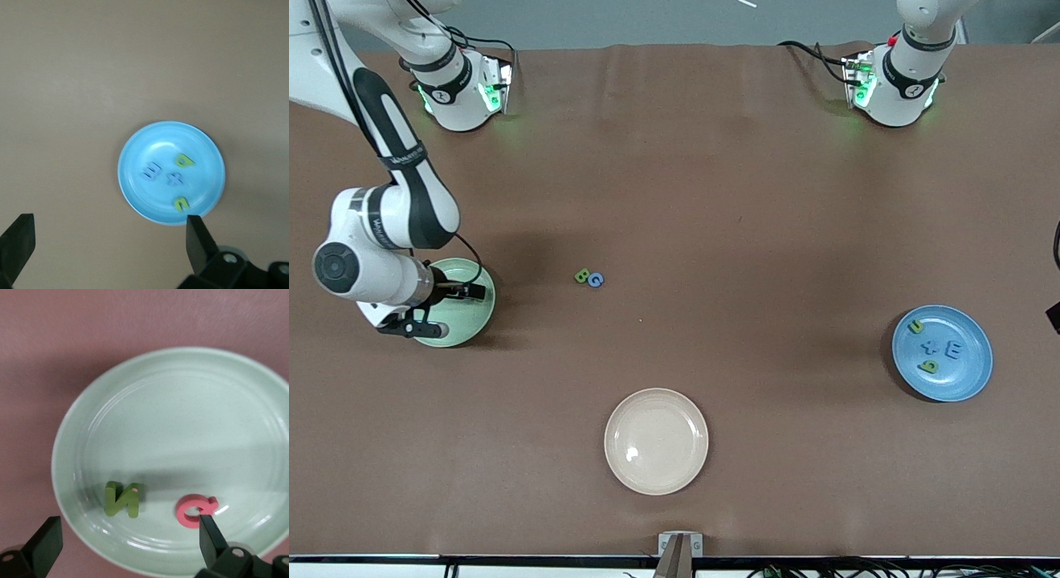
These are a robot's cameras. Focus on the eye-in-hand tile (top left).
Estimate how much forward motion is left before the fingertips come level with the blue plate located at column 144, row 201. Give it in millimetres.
About 343 millimetres.
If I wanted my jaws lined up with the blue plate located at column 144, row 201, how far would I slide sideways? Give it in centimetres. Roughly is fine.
Right 4 centimetres.
